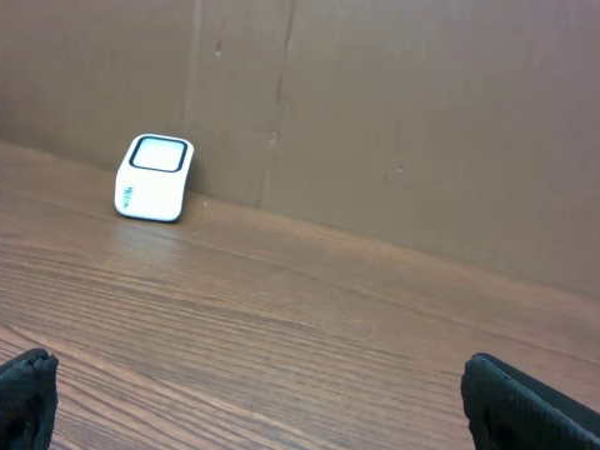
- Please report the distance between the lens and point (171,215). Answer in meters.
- I'd estimate 0.536 meters.
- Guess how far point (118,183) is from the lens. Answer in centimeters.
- It's roughly 51.8 centimeters from the lens.
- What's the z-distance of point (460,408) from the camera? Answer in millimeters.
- Approximately 356 millimeters.
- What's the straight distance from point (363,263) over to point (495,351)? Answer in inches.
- Estimated: 7.4 inches.
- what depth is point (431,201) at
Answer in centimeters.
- Estimated at 60.4 centimeters.
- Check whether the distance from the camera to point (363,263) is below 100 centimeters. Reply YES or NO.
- YES
